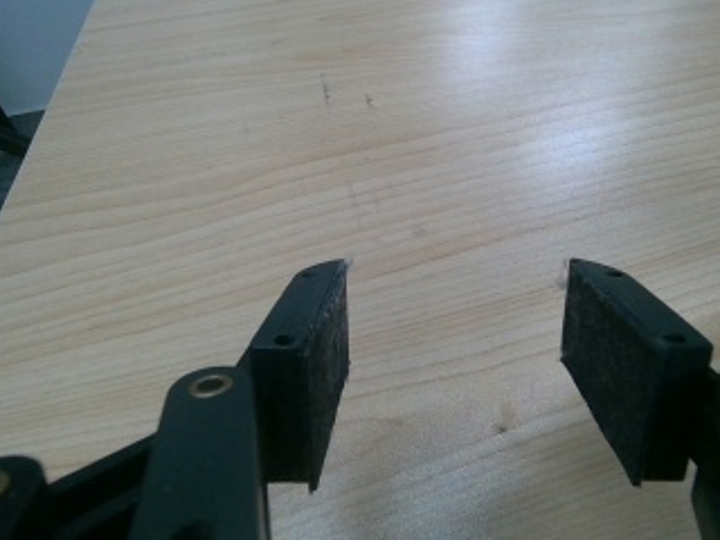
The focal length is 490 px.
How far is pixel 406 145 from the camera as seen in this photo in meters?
0.226

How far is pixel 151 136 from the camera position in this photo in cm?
25.6

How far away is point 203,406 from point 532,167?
179mm

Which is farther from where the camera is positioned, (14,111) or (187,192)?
(14,111)

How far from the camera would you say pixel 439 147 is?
0.222m

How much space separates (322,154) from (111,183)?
0.096 m

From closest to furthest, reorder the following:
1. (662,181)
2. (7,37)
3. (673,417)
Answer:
1. (673,417)
2. (662,181)
3. (7,37)

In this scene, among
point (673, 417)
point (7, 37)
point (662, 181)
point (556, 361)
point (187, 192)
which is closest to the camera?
point (673, 417)

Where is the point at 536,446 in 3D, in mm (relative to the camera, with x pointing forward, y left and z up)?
(127, -48, -48)

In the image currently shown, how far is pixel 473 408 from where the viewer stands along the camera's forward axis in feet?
0.449

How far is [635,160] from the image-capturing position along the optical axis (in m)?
0.200

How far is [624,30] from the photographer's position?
0.919ft

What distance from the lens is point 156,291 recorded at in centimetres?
18.4

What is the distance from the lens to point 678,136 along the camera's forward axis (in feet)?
0.683

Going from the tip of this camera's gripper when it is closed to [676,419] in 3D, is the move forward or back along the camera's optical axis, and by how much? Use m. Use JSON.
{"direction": "back", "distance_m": 0.045}

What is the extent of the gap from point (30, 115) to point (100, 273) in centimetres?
151.9

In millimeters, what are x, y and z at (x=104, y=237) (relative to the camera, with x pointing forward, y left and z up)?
(208, 102, 13)

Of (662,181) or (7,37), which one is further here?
(7,37)

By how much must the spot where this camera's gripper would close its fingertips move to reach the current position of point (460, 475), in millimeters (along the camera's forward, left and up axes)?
(13, -5, -46)

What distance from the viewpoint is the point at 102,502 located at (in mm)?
66

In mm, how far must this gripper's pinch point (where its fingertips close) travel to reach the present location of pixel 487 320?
49

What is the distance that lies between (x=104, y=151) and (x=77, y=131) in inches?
1.19

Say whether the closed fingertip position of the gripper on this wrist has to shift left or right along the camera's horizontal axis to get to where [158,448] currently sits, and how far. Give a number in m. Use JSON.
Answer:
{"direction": "left", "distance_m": 0.044}

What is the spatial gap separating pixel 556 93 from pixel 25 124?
5.120 ft

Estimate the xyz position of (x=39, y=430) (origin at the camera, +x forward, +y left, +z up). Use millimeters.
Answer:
(152, 93, -47)

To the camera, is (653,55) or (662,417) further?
(653,55)

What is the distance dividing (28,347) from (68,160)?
11.3 centimetres
